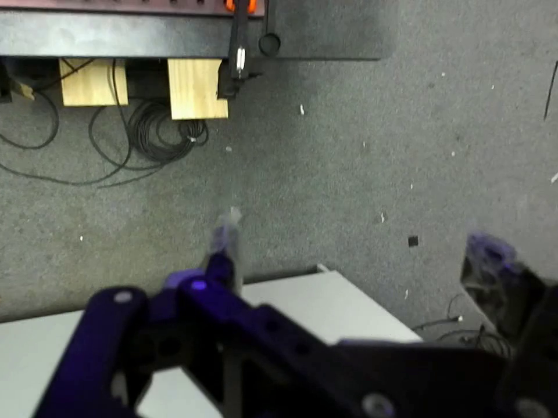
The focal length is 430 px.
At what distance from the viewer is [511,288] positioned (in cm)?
13.3

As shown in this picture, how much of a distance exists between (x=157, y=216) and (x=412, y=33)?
34.99 inches

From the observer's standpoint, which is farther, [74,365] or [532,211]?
[532,211]

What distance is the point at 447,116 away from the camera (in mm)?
1327

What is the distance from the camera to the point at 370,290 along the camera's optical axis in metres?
1.328

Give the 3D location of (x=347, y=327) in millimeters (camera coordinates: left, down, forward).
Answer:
(-131, 226, 819)

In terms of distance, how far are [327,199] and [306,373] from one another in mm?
1170

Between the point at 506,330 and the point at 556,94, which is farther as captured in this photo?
the point at 556,94

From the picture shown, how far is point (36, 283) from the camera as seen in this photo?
1.031m

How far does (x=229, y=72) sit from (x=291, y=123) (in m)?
0.770

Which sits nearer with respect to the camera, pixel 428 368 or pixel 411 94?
pixel 428 368

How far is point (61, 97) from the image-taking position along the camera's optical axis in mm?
970

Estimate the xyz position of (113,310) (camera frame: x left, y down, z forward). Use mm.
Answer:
(40, 24, 100)

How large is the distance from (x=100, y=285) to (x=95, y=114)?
1.414 feet

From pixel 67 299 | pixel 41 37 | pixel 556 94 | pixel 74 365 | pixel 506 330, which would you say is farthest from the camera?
pixel 556 94

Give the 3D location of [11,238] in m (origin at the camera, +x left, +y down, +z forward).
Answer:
(0.641, 0.070, 1.000)

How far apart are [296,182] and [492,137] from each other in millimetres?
680

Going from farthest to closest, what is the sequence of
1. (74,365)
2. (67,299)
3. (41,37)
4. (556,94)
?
(556,94), (67,299), (41,37), (74,365)

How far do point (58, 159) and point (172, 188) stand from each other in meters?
0.275

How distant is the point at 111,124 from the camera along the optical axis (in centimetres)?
102.6

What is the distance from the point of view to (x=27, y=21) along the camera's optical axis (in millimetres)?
371

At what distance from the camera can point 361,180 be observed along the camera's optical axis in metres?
1.265

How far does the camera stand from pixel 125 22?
1.295 ft
